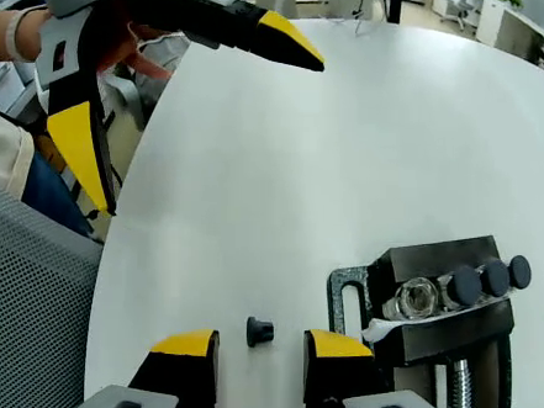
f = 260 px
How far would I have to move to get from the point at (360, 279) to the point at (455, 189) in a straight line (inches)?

4.9 inches

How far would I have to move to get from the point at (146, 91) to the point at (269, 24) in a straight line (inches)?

31.5 inches

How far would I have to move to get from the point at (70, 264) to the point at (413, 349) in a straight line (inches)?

9.9 inches

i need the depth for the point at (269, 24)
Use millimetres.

127 millimetres

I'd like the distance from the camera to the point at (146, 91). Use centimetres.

75.0 centimetres

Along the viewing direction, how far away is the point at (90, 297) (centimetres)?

18.3 centimetres

